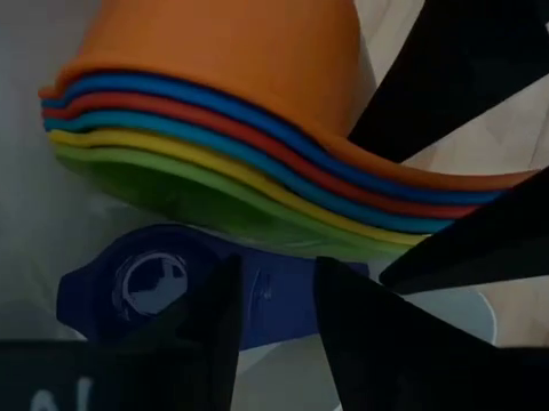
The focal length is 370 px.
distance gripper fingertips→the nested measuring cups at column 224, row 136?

~51 millimeters.

